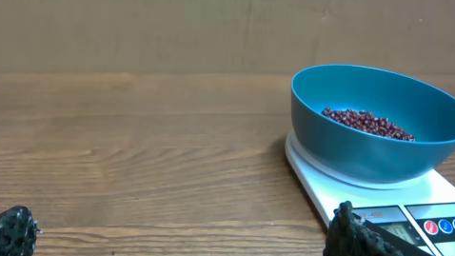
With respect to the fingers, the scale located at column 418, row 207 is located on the right.
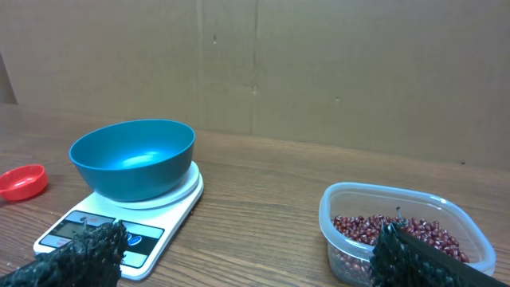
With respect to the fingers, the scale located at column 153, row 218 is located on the left.
